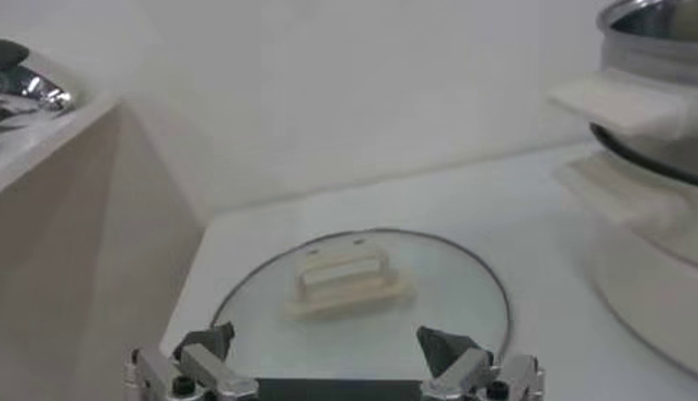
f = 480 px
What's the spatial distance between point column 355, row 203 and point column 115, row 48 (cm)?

around 36.5 cm

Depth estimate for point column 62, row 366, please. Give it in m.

around 0.821 m

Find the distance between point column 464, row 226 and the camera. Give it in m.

around 0.546 m

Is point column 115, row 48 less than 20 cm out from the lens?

nope

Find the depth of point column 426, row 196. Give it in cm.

around 62.1 cm

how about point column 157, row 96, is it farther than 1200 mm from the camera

nope

